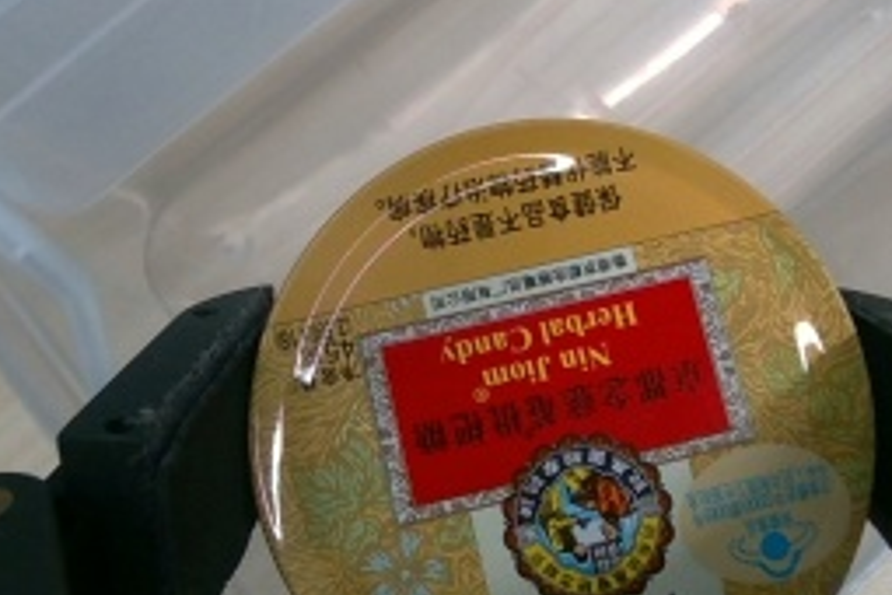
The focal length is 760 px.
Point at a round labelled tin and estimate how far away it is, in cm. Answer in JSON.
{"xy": [561, 418], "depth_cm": 8.0}
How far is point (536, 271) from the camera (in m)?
0.082
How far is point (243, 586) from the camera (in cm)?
21.1
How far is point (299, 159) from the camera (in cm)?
24.3
